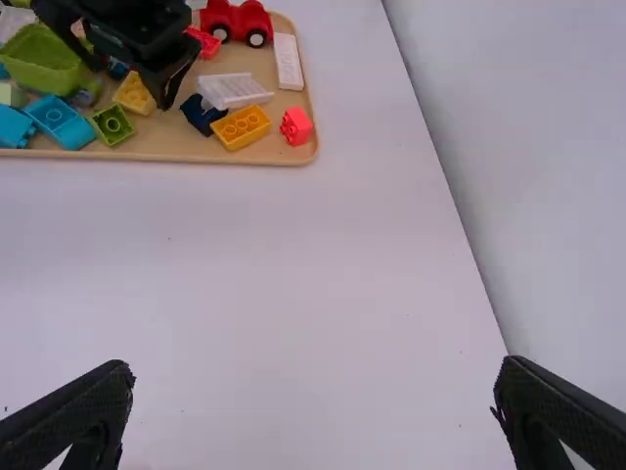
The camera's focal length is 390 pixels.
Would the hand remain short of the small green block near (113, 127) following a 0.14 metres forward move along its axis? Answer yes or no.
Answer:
yes
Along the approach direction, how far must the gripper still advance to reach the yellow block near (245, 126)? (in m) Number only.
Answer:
0.379
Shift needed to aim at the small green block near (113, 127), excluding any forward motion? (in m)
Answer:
left: 0.209 and up: 0.005
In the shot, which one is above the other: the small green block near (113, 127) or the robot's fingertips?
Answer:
the small green block near (113, 127)
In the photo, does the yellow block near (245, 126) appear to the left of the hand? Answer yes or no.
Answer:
yes
